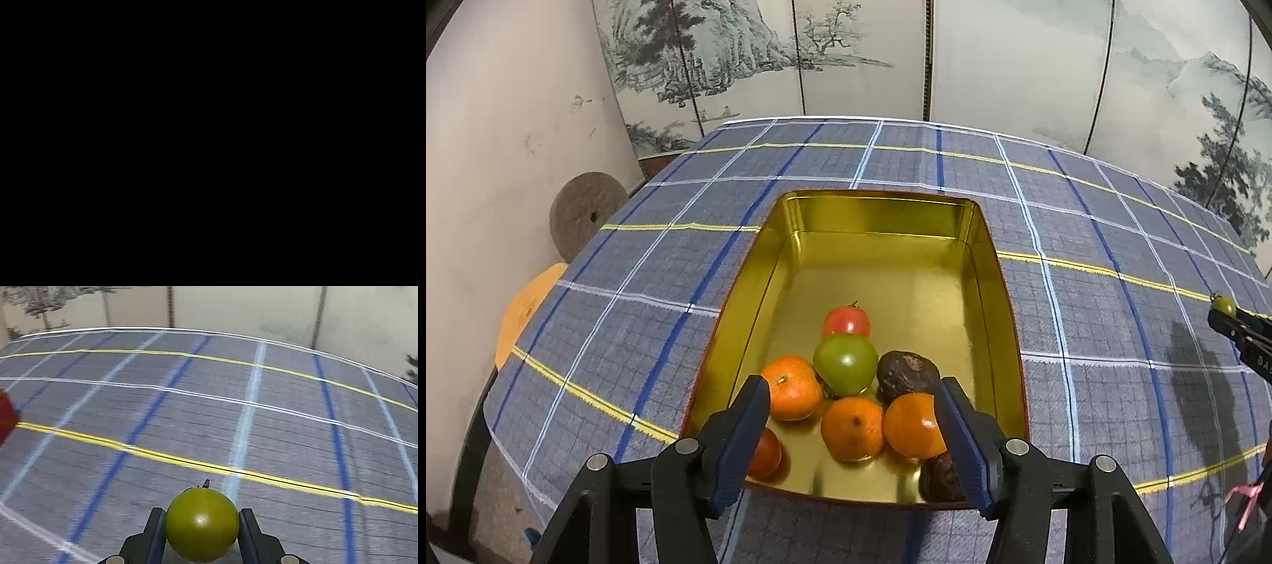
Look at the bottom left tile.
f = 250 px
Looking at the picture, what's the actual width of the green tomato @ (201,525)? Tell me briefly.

0.034 m

